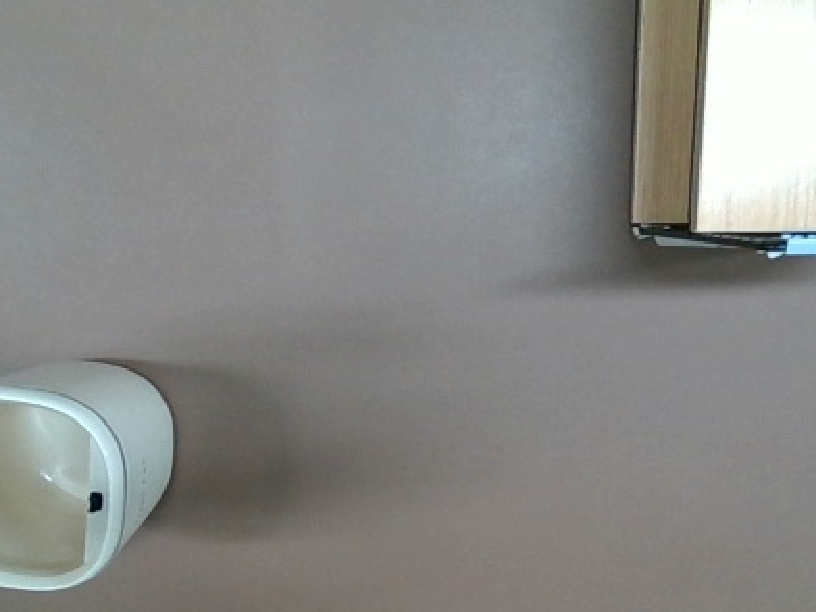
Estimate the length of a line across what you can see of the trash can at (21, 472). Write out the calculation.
Actual span ≈ 13.4 cm
Endpoints: (1, 379), (46, 589)
Apparent span = sqrt((46 - 1)^2 + (589 - 379)^2) = 215 px
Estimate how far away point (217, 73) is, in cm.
56.7
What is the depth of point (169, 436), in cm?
60.6
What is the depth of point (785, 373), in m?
0.603
